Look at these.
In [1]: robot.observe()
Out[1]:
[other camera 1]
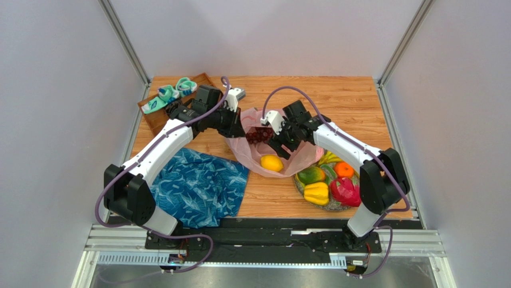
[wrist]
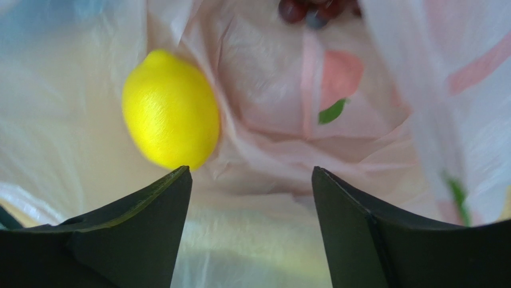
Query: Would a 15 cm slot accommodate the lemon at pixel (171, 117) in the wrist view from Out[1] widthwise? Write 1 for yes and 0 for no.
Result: 1
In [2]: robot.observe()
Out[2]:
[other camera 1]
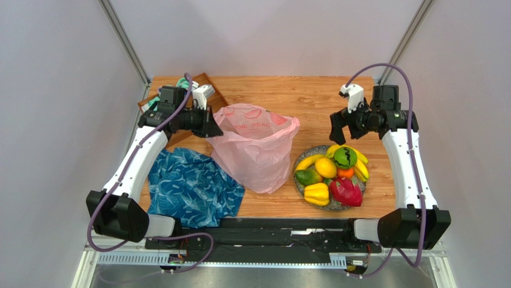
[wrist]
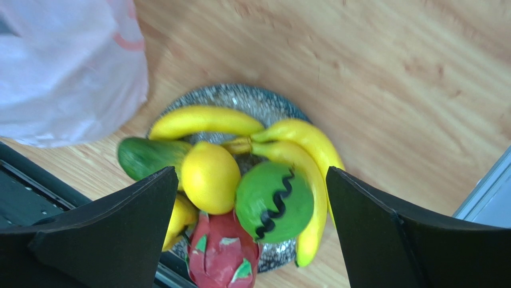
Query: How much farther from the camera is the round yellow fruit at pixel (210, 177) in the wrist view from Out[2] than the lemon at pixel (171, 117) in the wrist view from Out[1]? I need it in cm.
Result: 11.1 cm
